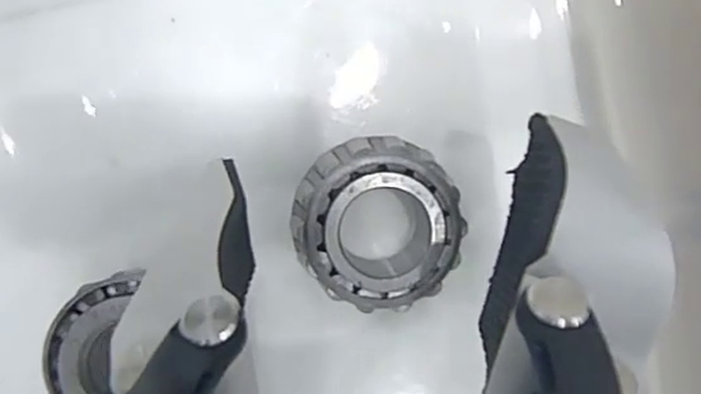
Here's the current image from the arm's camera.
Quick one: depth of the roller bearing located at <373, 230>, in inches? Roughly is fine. Looks like 5 inches.
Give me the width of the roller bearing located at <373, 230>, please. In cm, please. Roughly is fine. My estimate is 4 centimeters.
